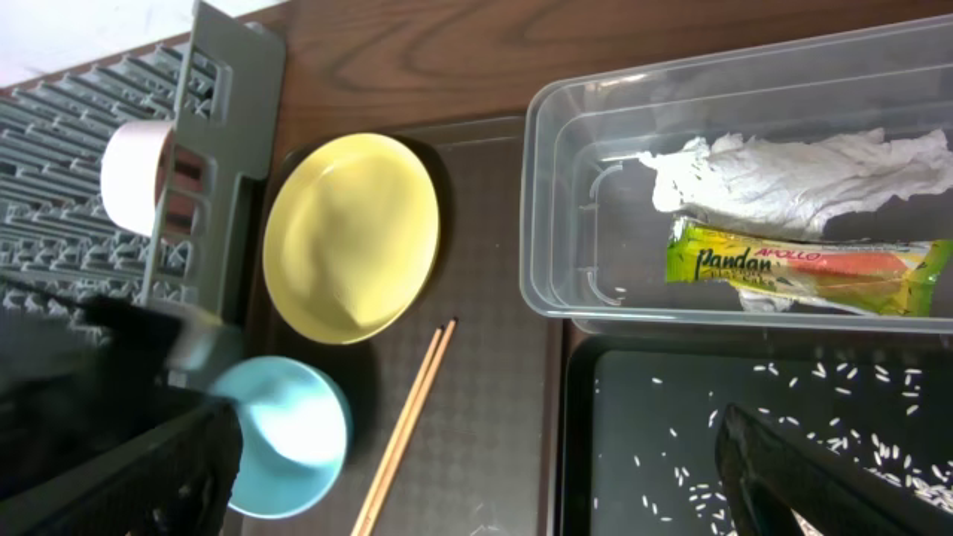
From the hand's current position, the wooden chopstick at <411, 410> is to the left.
Distance from the claw tips to the green-and-orange snack wrapper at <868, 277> is estimated at 275 millimeters.
Ignoring sideways offset, the wooden chopstick at <411, 410> is ahead of the fingertips along the gripper's pointing direction by 225 millimeters.
